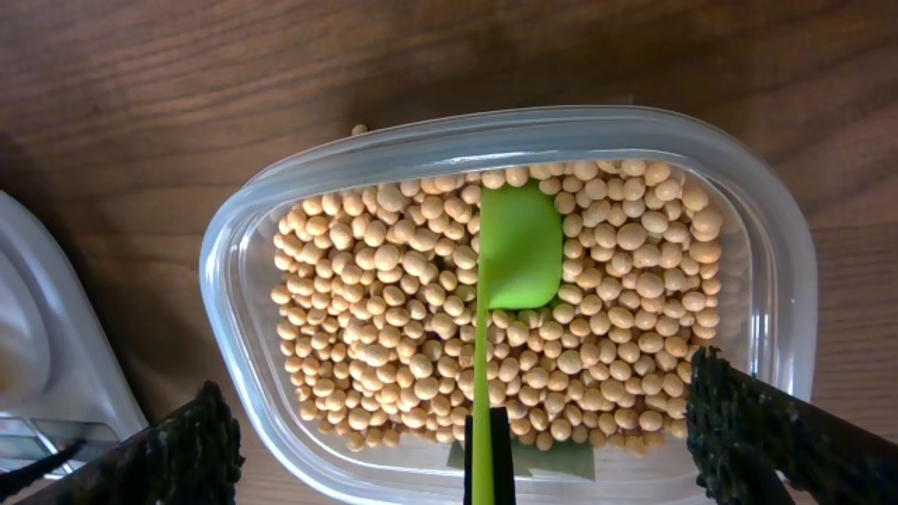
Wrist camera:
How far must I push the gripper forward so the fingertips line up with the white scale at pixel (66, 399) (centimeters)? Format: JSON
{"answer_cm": 13.2}

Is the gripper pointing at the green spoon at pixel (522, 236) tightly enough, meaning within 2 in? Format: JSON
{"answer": true}

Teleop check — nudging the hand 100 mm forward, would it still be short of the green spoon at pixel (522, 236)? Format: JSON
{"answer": false}

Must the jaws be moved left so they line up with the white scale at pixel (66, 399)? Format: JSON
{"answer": true}

